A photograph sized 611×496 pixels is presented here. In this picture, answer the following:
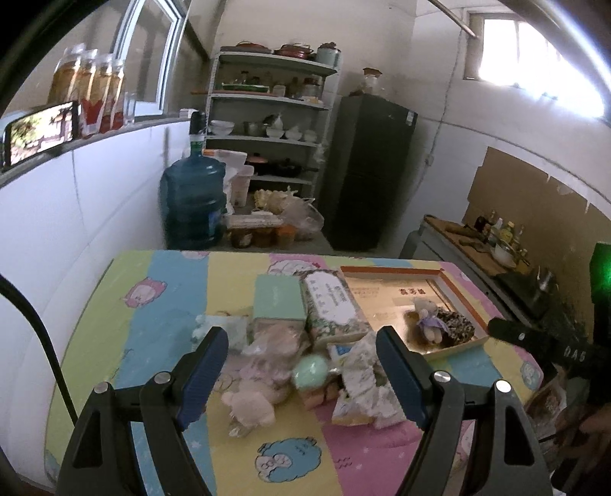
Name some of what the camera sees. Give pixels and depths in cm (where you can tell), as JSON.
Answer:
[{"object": "bear", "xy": [429, 319], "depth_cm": 36.4}, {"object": "pink plush toy", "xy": [252, 408], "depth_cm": 20.7}, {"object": "mint box", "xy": [279, 296], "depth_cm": 31.1}, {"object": "floral tissue pack", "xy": [334, 305], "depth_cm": 32.4}, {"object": "mint puff", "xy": [311, 372], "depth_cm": 24.1}, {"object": "blue water jug", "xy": [193, 198]}]

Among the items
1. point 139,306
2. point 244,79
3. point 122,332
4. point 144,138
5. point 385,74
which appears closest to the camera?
point 122,332

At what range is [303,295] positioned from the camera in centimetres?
34.1

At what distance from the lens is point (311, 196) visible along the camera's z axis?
81.11 inches

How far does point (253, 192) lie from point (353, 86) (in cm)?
147.7

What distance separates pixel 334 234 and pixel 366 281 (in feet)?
5.497

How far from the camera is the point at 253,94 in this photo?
4.626ft

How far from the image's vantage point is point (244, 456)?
18.4 centimetres

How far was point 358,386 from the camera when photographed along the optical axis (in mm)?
226

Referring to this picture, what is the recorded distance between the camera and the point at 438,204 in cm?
171.7

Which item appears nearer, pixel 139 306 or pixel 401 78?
pixel 139 306

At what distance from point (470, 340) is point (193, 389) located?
0.491m

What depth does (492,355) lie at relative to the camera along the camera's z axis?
344mm

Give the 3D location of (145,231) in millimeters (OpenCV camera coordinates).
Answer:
(-525, -117, 645)

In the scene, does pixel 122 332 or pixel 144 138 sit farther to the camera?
pixel 144 138

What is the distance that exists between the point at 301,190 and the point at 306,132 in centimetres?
56.4

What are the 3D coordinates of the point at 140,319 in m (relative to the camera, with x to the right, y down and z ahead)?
(-0.257, 0.083, 0.300)

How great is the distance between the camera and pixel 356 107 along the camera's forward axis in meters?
1.562
